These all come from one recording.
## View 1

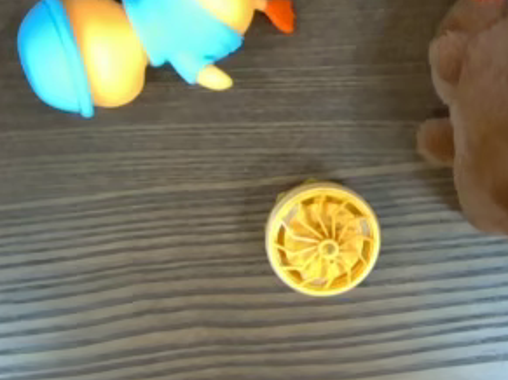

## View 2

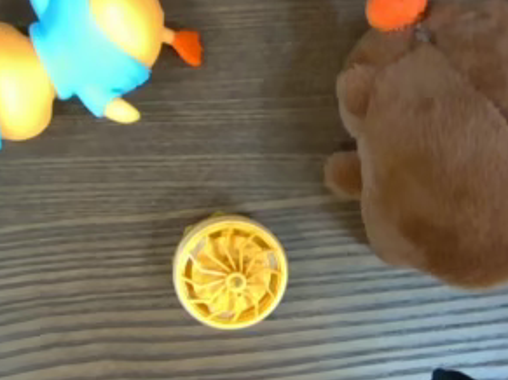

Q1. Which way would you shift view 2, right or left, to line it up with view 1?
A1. right

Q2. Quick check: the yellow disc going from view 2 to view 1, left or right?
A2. right

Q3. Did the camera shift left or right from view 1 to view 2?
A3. right

